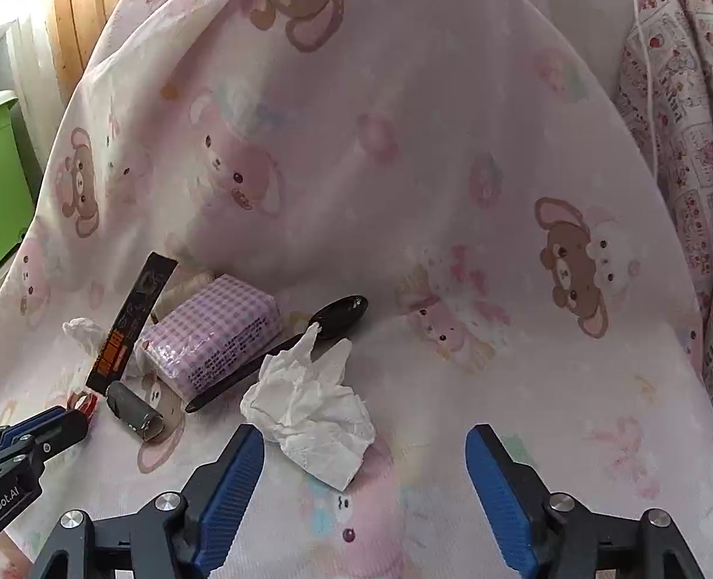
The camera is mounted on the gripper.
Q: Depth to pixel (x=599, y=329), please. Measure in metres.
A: 0.184
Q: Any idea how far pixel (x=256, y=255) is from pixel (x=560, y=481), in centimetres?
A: 20.6
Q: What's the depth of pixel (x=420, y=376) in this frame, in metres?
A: 0.174
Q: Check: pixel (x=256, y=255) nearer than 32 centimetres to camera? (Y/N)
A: Y
